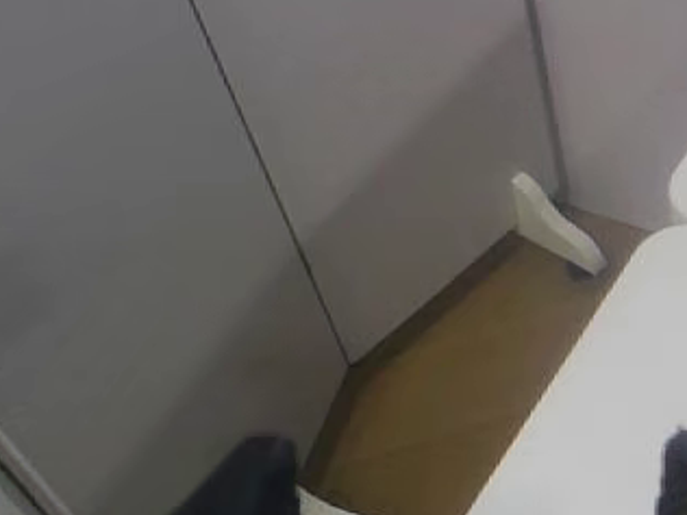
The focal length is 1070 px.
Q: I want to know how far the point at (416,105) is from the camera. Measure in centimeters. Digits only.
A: 120.3
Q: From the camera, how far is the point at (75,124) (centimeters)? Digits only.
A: 87.4
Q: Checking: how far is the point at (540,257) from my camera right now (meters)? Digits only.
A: 1.445
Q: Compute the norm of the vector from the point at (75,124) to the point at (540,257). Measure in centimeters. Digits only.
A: 75.3
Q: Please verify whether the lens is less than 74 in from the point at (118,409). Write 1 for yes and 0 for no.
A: 1
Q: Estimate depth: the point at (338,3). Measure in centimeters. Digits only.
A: 106.4
